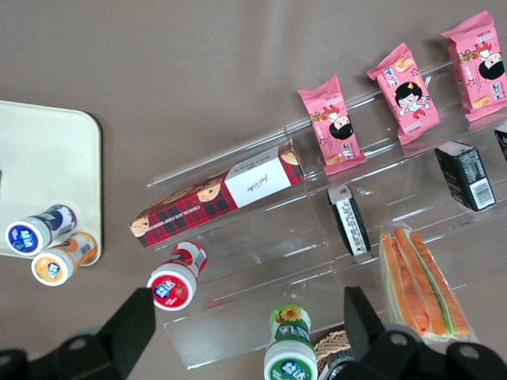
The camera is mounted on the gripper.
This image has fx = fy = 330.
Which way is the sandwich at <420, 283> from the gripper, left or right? right
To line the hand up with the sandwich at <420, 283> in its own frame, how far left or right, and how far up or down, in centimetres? right by 15.2, down by 6.8
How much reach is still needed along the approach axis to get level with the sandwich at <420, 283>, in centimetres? 15.0
